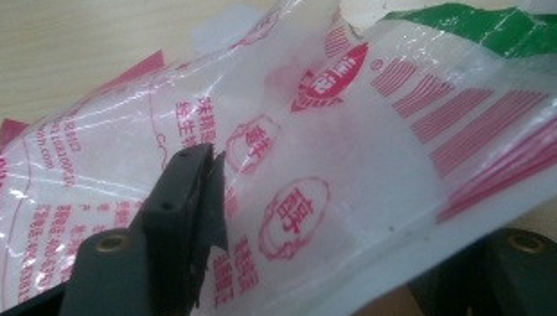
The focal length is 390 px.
[request] How far are the spot at column 142, row 54 and the spot at column 410, row 246 from each other?
A: 21.4 centimeters B: 42.8 centimeters
[reply] A
[request] How far are the spot at column 496, row 6 and the spot at column 230, row 40 from each other?
A: 7.8 centimeters B: 12.5 centimeters
[reply] B
[request] How far are the spot at column 74, row 52 and the spot at column 97, row 40 from each other?
A: 2.0 centimeters B: 3.8 centimeters
[reply] A
